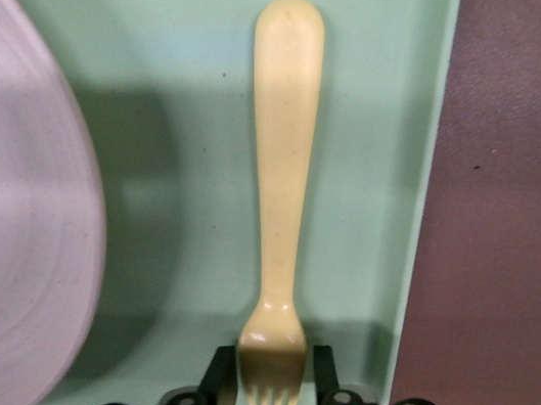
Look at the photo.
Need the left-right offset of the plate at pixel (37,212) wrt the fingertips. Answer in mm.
Should be 84 mm to the left.

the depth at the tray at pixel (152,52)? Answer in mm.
Close to 126 mm.

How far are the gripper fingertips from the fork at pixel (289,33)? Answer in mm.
Roughly 125 mm.

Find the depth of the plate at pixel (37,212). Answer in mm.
That's 142 mm.

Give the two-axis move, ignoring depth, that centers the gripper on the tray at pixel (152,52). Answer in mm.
Slide 37 mm to the left and 118 mm up.

